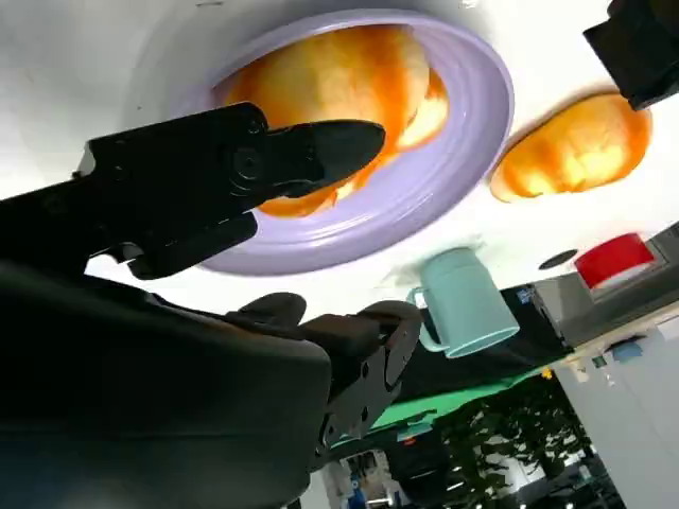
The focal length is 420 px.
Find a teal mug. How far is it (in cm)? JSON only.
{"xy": [472, 318], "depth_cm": 39.9}
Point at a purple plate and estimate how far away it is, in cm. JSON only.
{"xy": [428, 180], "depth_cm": 28.0}
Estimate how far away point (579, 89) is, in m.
0.26
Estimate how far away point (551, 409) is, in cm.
393.7
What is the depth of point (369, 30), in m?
0.15
